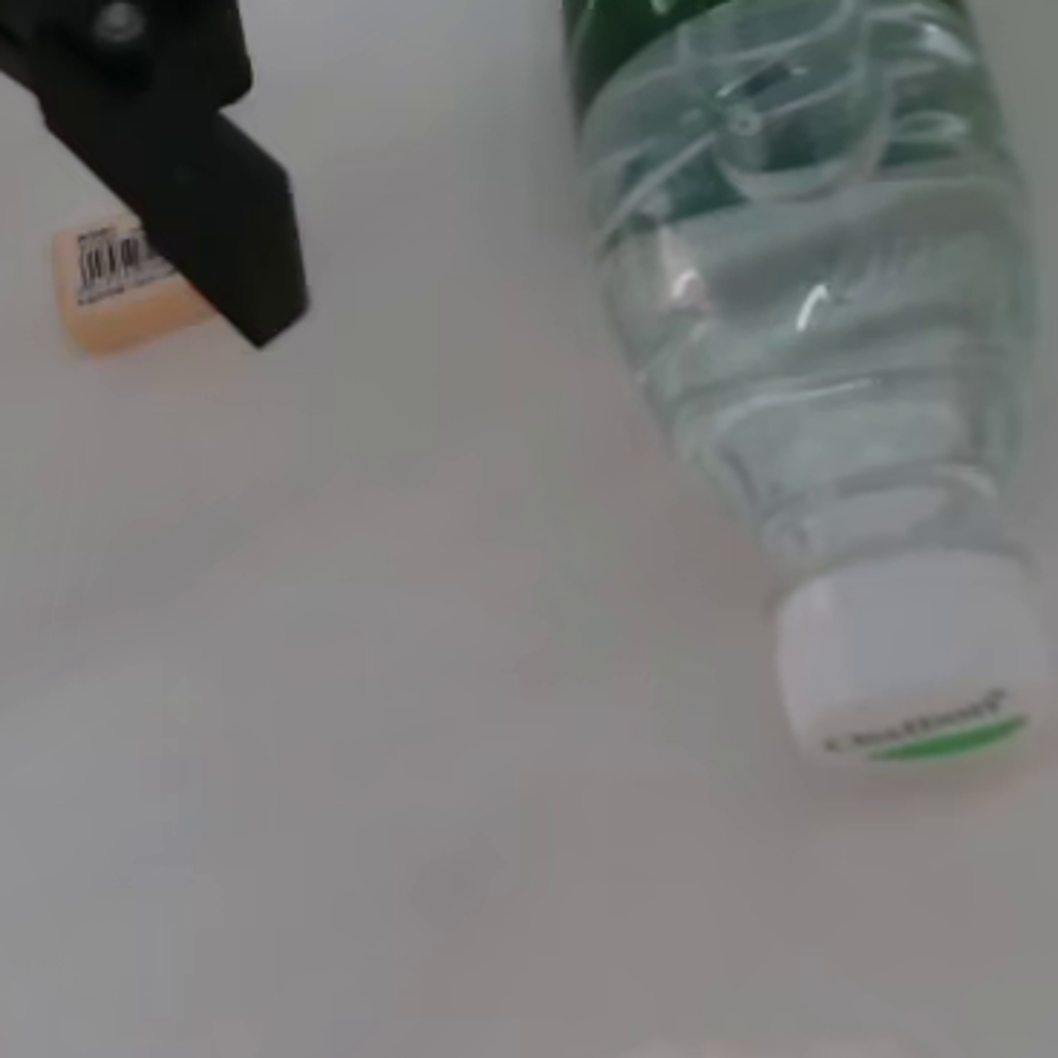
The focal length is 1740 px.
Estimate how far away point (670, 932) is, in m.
0.241
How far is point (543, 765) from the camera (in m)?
0.257
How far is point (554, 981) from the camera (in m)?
0.242
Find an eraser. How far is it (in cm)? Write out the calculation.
Position in the image: (128, 283)
Opposite edges: (107, 226), (146, 341)
Size in the image = √((146 − 107)² + (341 − 226)²) = 121 px
Physical size ≈ 2.2 cm
Depth = focal length × physical size / size in the image = 1740 × 2.2 / 121 = 31.6 cm
